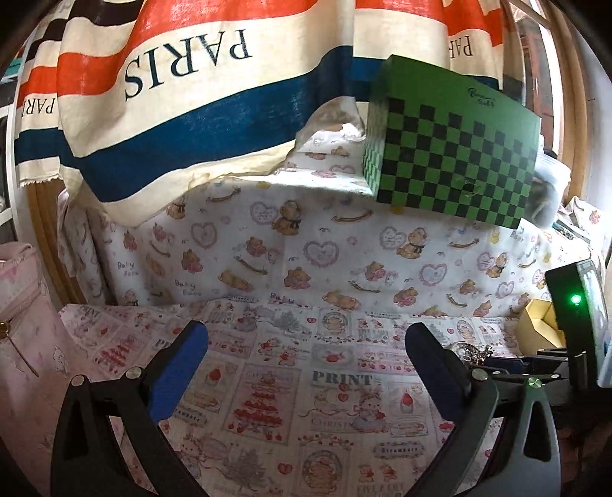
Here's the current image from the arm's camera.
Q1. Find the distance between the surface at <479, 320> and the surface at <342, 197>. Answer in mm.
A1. 255 mm.

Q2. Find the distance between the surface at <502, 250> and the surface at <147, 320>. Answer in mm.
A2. 447 mm.

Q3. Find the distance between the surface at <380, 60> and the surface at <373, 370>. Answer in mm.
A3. 350 mm.

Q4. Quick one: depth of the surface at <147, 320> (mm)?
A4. 239 mm.

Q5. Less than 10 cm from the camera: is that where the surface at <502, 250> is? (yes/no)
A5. No.

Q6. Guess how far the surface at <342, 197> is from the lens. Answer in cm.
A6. 21.5 cm.

